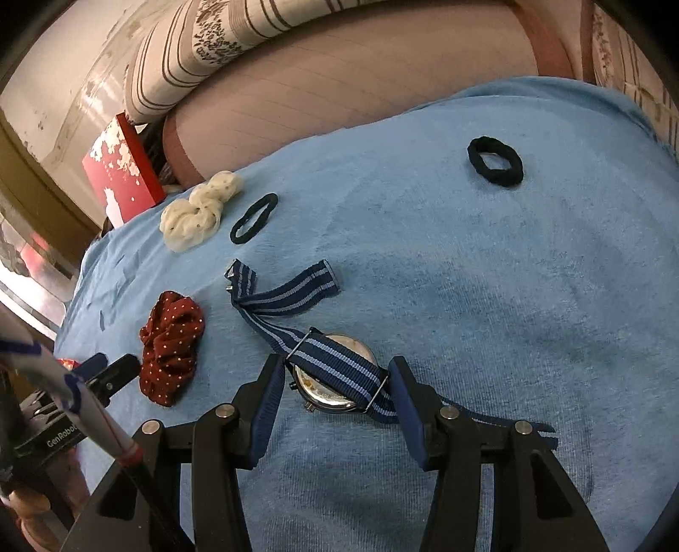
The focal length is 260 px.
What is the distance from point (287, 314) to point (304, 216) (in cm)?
8.8

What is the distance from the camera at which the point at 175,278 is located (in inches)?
9.45

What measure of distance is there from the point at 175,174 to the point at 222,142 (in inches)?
6.20

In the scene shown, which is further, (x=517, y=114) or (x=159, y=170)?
(x=159, y=170)

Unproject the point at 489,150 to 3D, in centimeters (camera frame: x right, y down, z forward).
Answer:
(11.3, -10.4, 14.6)

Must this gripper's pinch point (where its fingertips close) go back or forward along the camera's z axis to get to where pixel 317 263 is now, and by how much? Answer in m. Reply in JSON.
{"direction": "forward", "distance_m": 0.024}

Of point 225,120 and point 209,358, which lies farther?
point 225,120

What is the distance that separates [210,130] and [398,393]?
18.59 inches

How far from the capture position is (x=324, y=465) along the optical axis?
10.5 cm

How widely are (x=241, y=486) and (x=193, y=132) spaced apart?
507 millimetres

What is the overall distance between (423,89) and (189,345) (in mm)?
401

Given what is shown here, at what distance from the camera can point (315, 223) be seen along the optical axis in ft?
0.633

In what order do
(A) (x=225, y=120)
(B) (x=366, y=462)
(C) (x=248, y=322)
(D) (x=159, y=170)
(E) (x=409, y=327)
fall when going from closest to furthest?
(B) (x=366, y=462) → (E) (x=409, y=327) → (C) (x=248, y=322) → (A) (x=225, y=120) → (D) (x=159, y=170)

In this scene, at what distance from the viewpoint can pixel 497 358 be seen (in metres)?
0.097

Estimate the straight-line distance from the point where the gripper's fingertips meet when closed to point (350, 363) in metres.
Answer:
0.020

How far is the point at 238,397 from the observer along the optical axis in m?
0.083

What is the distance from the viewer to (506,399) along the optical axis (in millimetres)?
87

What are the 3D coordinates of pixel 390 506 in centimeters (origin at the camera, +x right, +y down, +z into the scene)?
(2.4, 9.3, 8.4)

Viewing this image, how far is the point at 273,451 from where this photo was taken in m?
0.118

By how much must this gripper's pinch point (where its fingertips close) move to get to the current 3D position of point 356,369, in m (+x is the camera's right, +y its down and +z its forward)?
(0.008, -0.004, -0.020)

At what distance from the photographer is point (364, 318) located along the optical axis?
0.448ft

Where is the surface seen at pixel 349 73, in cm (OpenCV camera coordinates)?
(1.8, -30.2, 26.4)

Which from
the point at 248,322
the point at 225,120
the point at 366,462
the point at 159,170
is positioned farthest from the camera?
the point at 159,170

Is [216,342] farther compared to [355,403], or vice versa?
[216,342]

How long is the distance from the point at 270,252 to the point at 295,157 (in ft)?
0.558

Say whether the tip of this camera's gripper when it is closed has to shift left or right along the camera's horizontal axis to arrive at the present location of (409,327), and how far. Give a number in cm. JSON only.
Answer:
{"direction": "right", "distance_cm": 3.5}

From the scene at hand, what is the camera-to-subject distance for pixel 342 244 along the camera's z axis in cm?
16.9
